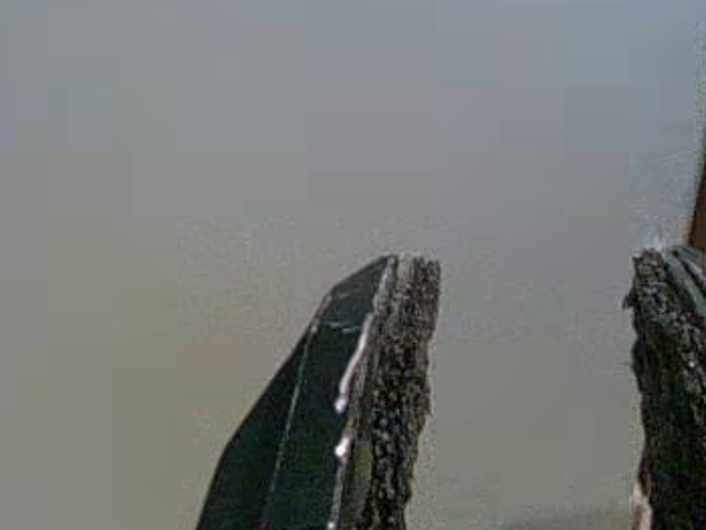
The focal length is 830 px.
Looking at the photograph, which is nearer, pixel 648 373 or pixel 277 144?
pixel 648 373

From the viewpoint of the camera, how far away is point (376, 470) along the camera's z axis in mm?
79

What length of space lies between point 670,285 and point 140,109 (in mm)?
431

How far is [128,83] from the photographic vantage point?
1.548 ft

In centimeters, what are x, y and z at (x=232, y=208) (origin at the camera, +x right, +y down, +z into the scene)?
(-7.5, -3.6, 53.4)

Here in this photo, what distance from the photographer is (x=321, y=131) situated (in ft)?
1.64

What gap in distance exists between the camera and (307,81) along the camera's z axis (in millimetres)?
475

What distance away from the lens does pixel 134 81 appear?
0.47 metres

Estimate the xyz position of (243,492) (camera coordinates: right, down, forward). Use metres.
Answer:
(-0.009, 0.019, 0.074)

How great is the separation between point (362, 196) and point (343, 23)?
122 millimetres

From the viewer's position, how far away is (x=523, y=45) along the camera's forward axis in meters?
0.46

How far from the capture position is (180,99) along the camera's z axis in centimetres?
47.9

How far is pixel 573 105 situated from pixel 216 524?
0.46m

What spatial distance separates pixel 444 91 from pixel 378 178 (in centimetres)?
7.3

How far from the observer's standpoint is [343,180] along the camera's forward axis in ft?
1.72

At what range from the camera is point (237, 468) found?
0.256 ft

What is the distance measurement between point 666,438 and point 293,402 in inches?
1.51

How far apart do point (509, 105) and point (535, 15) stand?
2.41 inches

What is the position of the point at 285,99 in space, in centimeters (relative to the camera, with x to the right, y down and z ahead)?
(-4.0, -9.6, 48.2)
